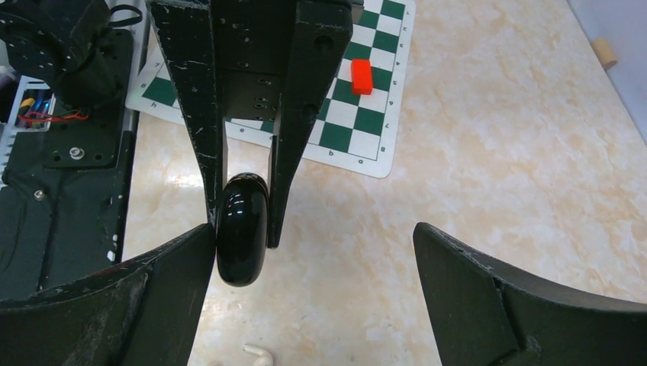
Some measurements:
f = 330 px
Question: In terms of distance from the camera, does the spot at pixel (279,345) exceed the spot at pixel (593,21)?
Answer: no

Question: Which would the camera see as farther away: the spot at pixel (553,130) or the spot at pixel (424,199)?
Answer: Out of the spot at pixel (553,130) and the spot at pixel (424,199), the one further from the camera is the spot at pixel (553,130).

Question: Tell me the distance from the viewpoint to the spot at pixel (75,273). Use inches.
Answer: The range from the camera to the spot at pixel (75,273) is 12.4 in.

Question: Give me the depth of the spot at pixel (571,67). Use inches.
Answer: Measured from the camera, the spot at pixel (571,67) is 20.9 in away.

Question: Straight-line distance, the spot at pixel (75,273) to the spot at pixel (553,130), in inches?
Answer: The spot at pixel (75,273) and the spot at pixel (553,130) sit about 24.2 in from each other.

Question: How far does the spot at pixel (188,155) lie from the point of view of this shot, in inches?
Answer: The scene depth at the spot at pixel (188,155) is 15.0 in.

Question: Any idea how far the spot at pixel (188,155) is from the spot at pixel (593,21), in inches?
Answer: A straight line from the spot at pixel (188,155) to the spot at pixel (593,21) would be 28.3 in long.

